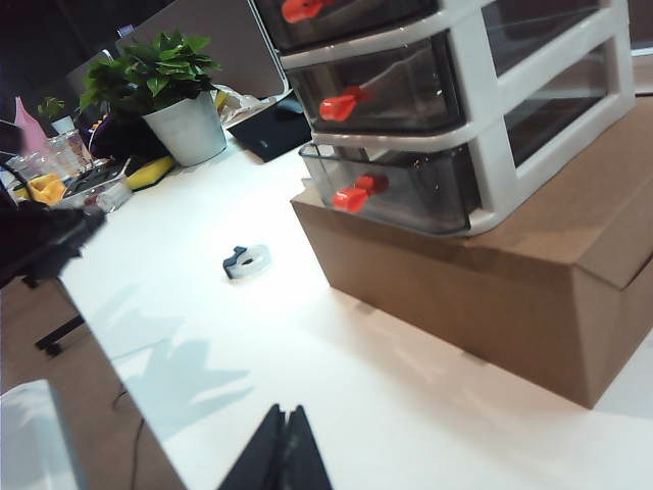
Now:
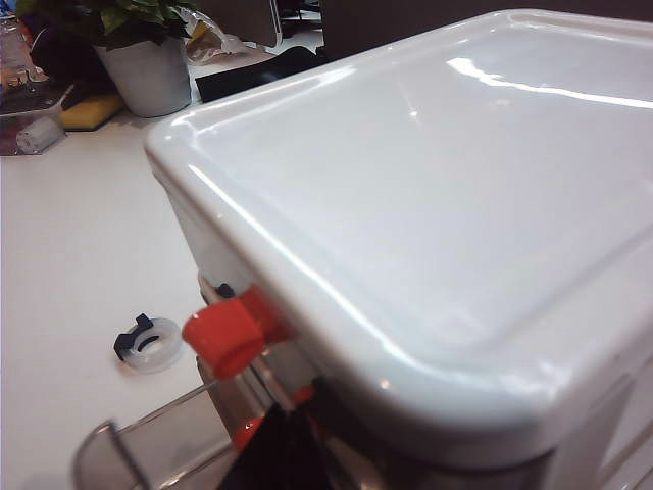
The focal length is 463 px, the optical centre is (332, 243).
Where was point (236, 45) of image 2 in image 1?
[252, 101]
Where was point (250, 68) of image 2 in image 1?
[270, 108]
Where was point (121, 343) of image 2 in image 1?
[228, 263]
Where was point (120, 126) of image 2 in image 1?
[176, 175]
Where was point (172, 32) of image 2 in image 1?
[203, 85]
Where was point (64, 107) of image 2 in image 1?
[127, 174]
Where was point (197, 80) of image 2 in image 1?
[228, 129]
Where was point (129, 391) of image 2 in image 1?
[242, 289]
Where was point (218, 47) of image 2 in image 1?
[238, 107]
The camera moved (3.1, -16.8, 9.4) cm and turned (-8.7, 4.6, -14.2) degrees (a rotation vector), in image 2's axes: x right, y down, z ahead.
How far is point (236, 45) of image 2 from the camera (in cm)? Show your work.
In image 1: (252, 101)
Lens distortion: small
Corrected for the turn = (252, 101) rotated by (8.7, -4.6, 14.2) degrees = (257, -4)
Disparity in y = -4 − 45 = -49 px
Pixels from centre = -4 − 243 = -247 px
Depth = (focal length × move down − pixels from centre × move ahead) ÷ disparity = (463 × (-16.8) − (-247) × 9.4) ÷ (-49) = (-7778.4 − (-2321.8)) ÷ (-49) = -5456.6 ÷ (-49) = 111.4 cm
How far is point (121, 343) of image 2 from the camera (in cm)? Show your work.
In image 1: (228, 263)
Lens distortion: small
Corrected for the turn = (228, 263) rotated by (8.7, -4.6, 14.2) degrees = (194, 161)
Disparity in y = 161 − 343 = -182 px
Pixels from centre = 161 − 243 = -82 px
Depth = (focal length × move down − pixels from centre × move ahead) ÷ disparity = (463 × (-16.8) − (-82) × 9.4) ÷ (-182) = (-7778.4 − (-770.8)) ÷ (-182) = -7007.6 ÷ (-182) = 38.5 cm
